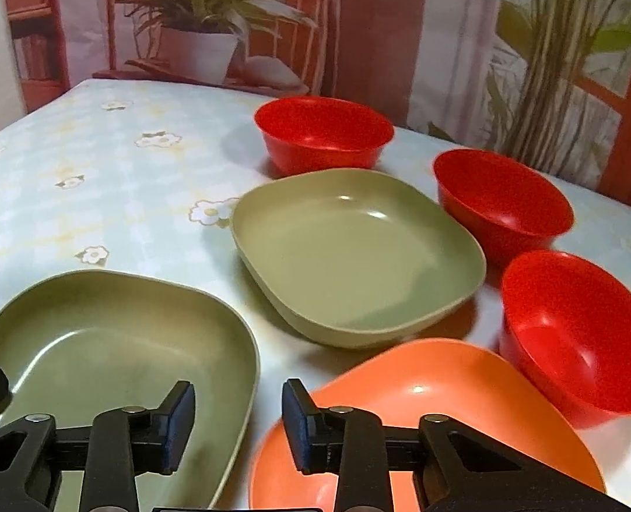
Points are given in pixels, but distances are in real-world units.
Could you work out the distance between the point at (455, 330) and the point at (283, 461)?
=> About 5.7 inches
Depth of the point at (345, 469) from the viewer?
=> About 2.7 inches
How far back from the lens is the point at (123, 295)?
=> About 8.0 inches
How far off is the point at (455, 330) from whoever took this picture?
=> About 10.2 inches
Give me the range from the camera to the point at (564, 361).
=> About 9.5 inches
